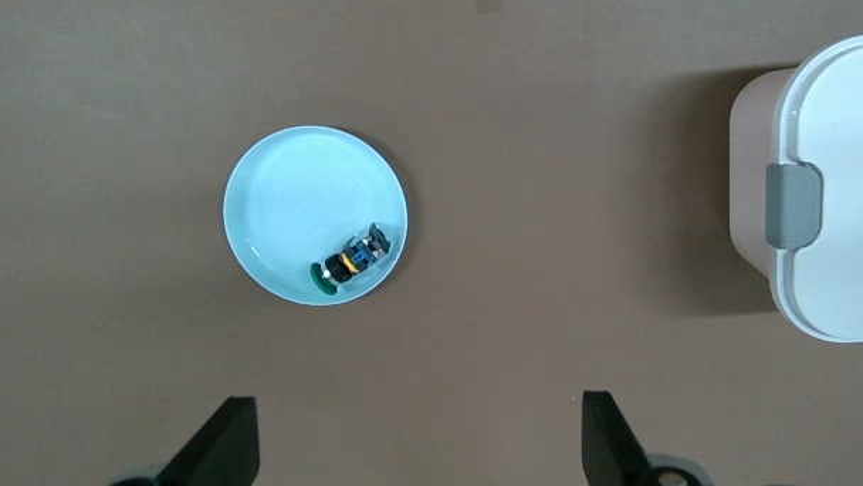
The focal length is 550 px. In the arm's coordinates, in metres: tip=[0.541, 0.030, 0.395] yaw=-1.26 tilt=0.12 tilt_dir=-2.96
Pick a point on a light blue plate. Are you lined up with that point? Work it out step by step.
Light blue plate: pixel (307, 186)
Where the gripper would land: (454, 175)
Gap right in the image ≈ -0.151 m
Gap up in the image ≈ -0.008 m
Image right, in the arm's axes = (cos(yaw), sin(yaw)) = (cos(-1.26), sin(-1.26)) = (0.306, -0.952)
Image up, in the arm's axes = (-sin(yaw), cos(yaw)) = (0.952, 0.306)
Move = gap right · image right + gap up · image up = -0.151 · (0.306, -0.952) + (-0.008) · (0.952, 0.306) = (-0.054, 0.141) m
Target = tip + move = (0.541, 0.030) + (-0.054, 0.141) = (0.487, 0.171) m
Distance to move = √((-0.054)² + 0.141²) = 0.151 m
Lined up (within 0.02 m)? 0.151 ≥ 0.02, so no
